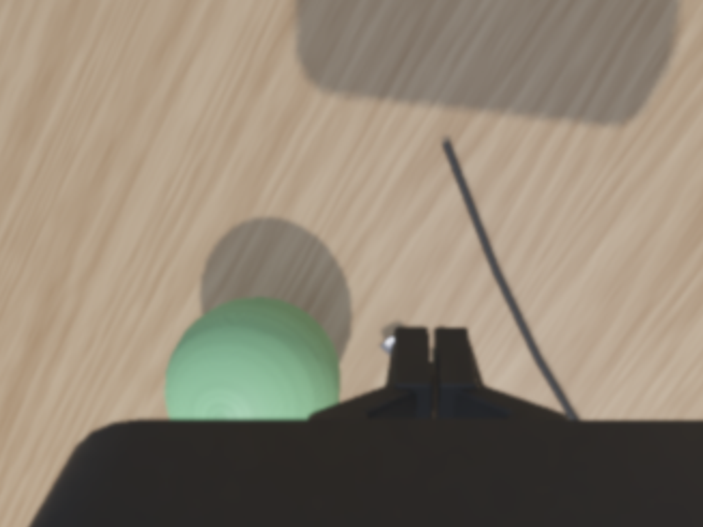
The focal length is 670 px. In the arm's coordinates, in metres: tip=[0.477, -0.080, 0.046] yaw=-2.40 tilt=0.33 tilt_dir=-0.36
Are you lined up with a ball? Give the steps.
Ball: at (252, 364)
Where the gripper would land: (457, 264)
Offset right in the picture ≈ -0.072 m
Offset up in the picture ≈ -0.028 m
Picture right, in the arm's axes = (cos(yaw), sin(yaw)) = (cos(-2.40), sin(-2.40)) = (-0.737, -0.675)
Picture up, in the arm's axes = (-sin(yaw), cos(yaw)) = (0.675, -0.737)
Move = offset right × picture right + offset up × picture up = -0.072 × (-0.737, -0.675) + (-0.028) × (0.675, -0.737) = (0.034, 0.069) m
Goal = tip + move = (0.477, -0.080) + (0.034, 0.069) = (0.511, -0.011) m
Distance to move = √(0.034² + 0.069²) = 0.077 m
Lined up (within 0.02 m)? 0.077 ≥ 0.02, so no
